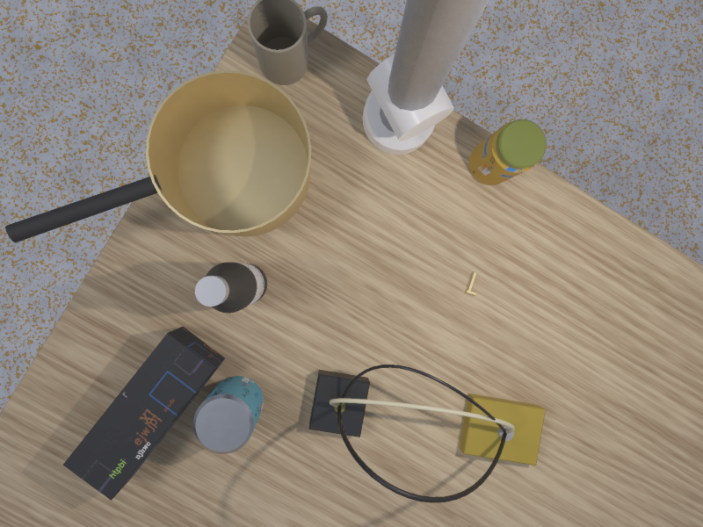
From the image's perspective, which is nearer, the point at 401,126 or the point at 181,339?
the point at 401,126

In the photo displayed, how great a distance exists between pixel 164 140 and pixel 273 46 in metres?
0.216

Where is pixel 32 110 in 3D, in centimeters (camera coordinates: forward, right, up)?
(140.3, -92.3, 44.3)

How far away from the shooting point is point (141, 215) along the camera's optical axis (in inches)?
27.54

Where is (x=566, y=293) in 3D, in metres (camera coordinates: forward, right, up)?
(0.737, 0.326, -0.046)

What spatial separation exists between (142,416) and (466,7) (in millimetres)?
589

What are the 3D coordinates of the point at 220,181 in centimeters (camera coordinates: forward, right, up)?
(70.3, -19.0, 11.9)

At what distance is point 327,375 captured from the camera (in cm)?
68.3

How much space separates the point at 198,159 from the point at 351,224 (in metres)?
0.241

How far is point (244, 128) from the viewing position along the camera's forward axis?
706 mm

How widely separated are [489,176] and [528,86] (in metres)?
0.984

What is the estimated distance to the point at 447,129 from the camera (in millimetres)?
728

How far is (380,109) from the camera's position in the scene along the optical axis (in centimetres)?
68.7

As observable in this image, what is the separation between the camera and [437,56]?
16.63 inches

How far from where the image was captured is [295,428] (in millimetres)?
710

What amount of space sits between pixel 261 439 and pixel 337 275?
0.264 m

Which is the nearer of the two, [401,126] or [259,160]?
[401,126]

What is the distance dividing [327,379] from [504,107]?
3.767 feet

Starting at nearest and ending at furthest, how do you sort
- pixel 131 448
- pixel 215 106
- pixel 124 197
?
pixel 124 197
pixel 131 448
pixel 215 106

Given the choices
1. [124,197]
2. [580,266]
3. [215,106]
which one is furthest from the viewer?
[580,266]

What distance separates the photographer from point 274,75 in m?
0.683

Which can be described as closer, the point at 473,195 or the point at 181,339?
the point at 181,339

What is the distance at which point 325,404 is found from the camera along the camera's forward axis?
680 millimetres
